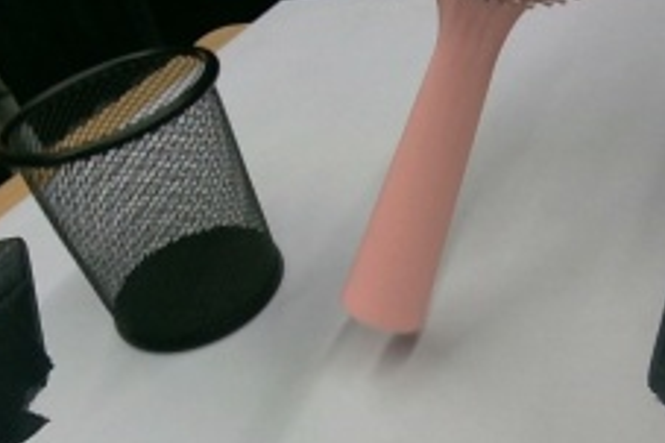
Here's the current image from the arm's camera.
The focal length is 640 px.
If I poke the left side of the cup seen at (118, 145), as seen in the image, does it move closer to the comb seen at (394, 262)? yes
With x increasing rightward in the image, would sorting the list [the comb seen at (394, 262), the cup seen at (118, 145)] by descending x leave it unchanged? yes
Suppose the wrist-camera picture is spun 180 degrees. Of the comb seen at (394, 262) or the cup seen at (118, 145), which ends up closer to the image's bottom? the cup
